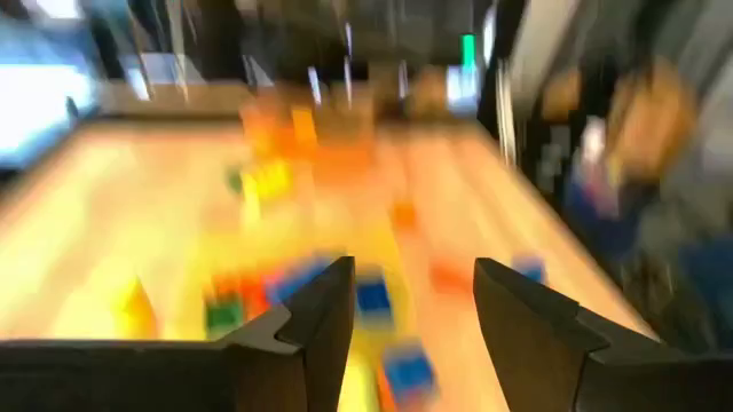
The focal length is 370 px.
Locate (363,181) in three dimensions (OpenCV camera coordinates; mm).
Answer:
(-9, -42, 549)

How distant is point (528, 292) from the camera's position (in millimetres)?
79

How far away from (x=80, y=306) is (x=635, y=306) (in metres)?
0.560

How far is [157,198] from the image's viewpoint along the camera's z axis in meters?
0.482

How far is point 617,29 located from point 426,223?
75.1cm

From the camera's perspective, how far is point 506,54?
66.3 centimetres

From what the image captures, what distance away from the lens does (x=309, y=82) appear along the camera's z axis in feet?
2.175

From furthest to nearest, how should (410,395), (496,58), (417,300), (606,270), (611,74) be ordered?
(611,74), (496,58), (606,270), (417,300), (410,395)

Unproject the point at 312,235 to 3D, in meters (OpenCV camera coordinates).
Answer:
(-0.069, 0.031, 0.447)

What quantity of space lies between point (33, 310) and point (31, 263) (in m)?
0.069

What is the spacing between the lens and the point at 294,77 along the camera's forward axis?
0.657m

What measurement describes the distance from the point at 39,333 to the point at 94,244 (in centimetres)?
11.4

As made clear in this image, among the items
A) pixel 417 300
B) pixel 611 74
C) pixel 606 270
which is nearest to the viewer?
pixel 417 300

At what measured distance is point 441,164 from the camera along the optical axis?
1.985 feet

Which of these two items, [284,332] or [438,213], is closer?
[284,332]

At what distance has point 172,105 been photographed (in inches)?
26.53

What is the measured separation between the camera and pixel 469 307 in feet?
1.242

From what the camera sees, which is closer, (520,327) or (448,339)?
(520,327)

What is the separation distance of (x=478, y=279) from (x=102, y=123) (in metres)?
0.738

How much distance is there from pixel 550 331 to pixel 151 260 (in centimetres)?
42.7

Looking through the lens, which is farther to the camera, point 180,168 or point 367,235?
point 180,168

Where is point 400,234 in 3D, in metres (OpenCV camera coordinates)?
(0.038, 0.030, 0.461)

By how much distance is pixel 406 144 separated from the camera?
2.123 feet
